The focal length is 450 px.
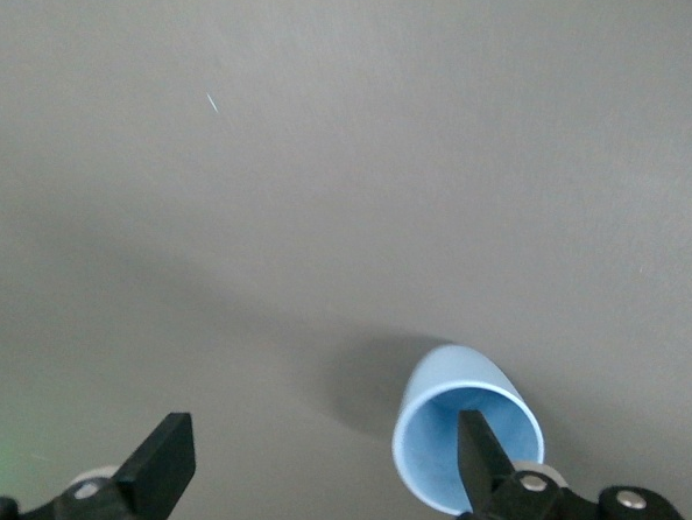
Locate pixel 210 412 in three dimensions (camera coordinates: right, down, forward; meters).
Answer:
(-0.111, 0.125, 0.369)

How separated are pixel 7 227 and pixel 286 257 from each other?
0.786ft

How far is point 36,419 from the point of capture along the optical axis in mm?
396

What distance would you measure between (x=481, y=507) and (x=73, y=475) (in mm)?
414

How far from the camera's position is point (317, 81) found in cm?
32.5

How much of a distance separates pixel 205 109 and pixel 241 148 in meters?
0.040

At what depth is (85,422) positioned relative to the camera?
38.9 cm

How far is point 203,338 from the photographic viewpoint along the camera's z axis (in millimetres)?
362

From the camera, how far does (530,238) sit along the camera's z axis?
1.031ft

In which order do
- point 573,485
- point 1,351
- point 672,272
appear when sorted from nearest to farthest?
point 672,272
point 573,485
point 1,351

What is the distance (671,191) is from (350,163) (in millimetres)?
219

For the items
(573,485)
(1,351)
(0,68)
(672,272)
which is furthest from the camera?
(1,351)

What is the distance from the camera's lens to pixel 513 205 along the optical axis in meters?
0.314

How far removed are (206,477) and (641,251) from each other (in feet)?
1.243

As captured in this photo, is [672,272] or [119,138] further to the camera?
[119,138]

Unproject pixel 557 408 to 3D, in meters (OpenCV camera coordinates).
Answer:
(0.156, 0.109, 0.325)

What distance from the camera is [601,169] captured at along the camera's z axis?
302 mm

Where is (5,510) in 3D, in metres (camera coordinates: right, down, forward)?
(-0.075, 0.055, 0.100)

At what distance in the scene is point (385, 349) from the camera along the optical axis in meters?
0.340

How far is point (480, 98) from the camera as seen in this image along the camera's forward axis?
1.015ft

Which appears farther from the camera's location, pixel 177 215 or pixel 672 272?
pixel 177 215

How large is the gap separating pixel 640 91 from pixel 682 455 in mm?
257
